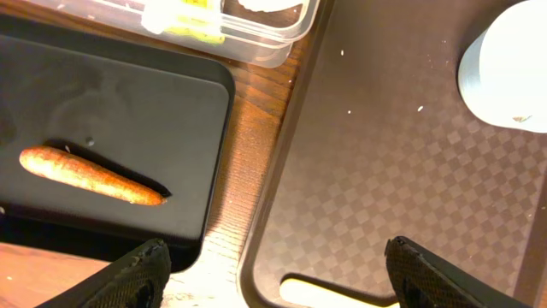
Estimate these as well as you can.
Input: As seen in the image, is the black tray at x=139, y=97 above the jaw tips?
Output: yes
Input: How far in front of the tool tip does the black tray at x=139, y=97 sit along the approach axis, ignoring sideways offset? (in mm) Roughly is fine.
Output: around 201 mm
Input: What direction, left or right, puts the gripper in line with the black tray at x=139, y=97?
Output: left
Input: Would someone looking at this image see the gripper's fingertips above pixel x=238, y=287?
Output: yes
